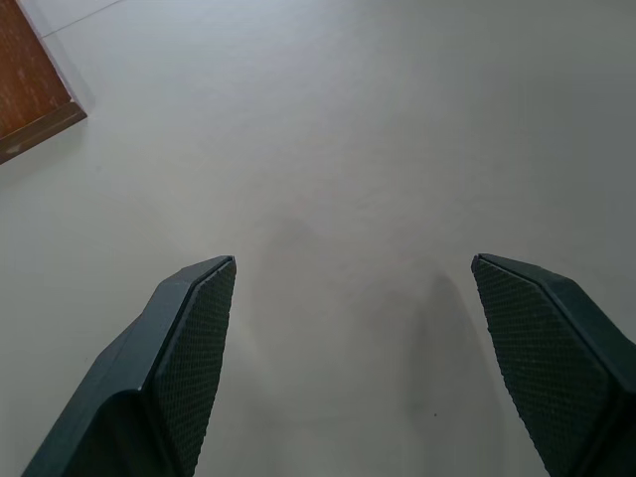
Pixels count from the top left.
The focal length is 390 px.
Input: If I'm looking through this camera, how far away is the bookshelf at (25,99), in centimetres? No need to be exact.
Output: About 17 centimetres.
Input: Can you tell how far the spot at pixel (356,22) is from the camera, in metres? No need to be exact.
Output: About 0.18 metres.
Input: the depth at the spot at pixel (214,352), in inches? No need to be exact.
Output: About 3 inches.
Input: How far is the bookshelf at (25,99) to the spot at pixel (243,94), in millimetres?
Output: About 96 millimetres.
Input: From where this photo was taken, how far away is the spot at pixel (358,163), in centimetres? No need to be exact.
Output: About 14 centimetres.
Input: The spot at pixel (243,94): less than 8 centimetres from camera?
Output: No.
